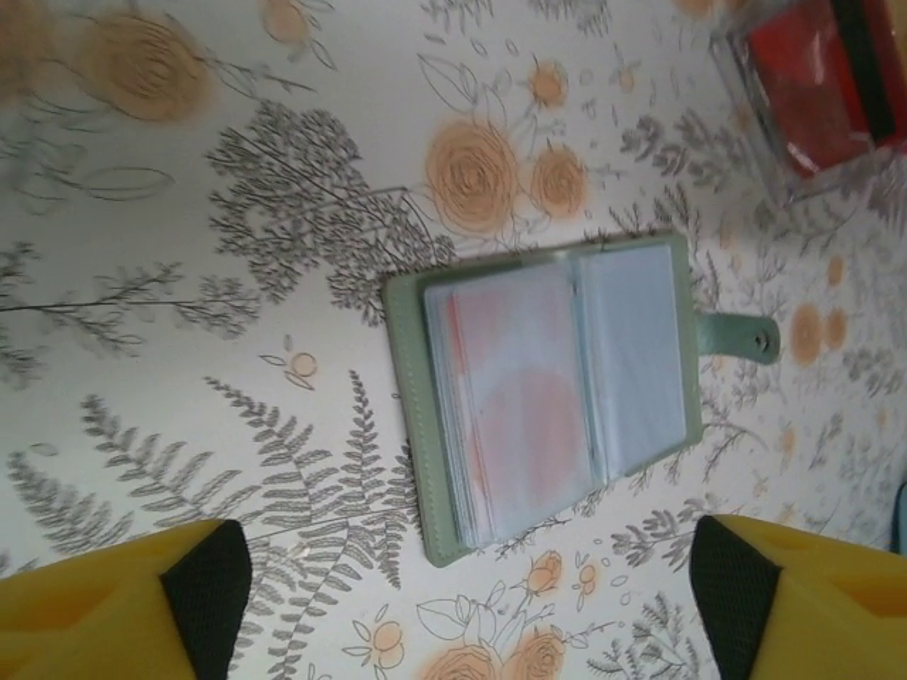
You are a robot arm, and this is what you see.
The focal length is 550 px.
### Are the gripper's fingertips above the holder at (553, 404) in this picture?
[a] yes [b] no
[b] no

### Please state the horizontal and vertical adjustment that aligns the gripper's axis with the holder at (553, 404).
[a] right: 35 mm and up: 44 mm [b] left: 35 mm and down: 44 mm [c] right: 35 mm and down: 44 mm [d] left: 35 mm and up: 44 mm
[c] right: 35 mm and down: 44 mm

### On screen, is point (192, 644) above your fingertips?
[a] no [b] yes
[a] no

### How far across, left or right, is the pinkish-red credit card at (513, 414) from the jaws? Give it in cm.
right: 1.8 cm

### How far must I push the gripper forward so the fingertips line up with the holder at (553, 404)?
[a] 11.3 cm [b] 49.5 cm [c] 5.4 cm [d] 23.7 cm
[a] 11.3 cm

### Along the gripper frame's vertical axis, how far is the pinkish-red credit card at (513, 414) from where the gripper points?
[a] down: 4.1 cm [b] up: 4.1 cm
[a] down: 4.1 cm

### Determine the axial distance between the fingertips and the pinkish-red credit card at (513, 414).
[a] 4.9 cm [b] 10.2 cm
[b] 10.2 cm

